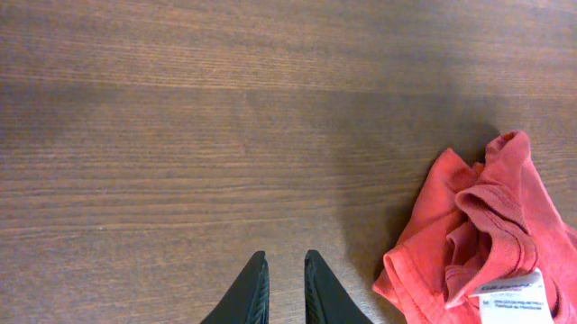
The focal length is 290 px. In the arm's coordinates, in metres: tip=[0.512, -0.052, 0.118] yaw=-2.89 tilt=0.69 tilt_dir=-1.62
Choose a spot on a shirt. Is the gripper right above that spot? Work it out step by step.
Shirt: at (469, 235)
Where the gripper would land: (246, 240)
Offset right in the image ≈ 0.168 m
Offset up in the image ≈ 0.005 m
Image right, in the arm's axes = (cos(yaw), sin(yaw)) = (cos(-2.89), sin(-2.89)) = (-0.969, -0.249)
Image up, in the arm's axes = (-sin(yaw), cos(yaw)) = (0.249, -0.969)
Move = offset right · image right + offset up · image up = 0.168 · (-0.969, -0.249) + 0.005 · (0.249, -0.969) = (-0.162, -0.047) m
New position = tip + move = (0.512, -0.052) + (-0.162, -0.047) = (0.350, -0.099) m
Distance to move = √((-0.162)² + (-0.047)²) = 0.169 m
Lined up (within 0.02 m)? 0.169 ≥ 0.02, so no
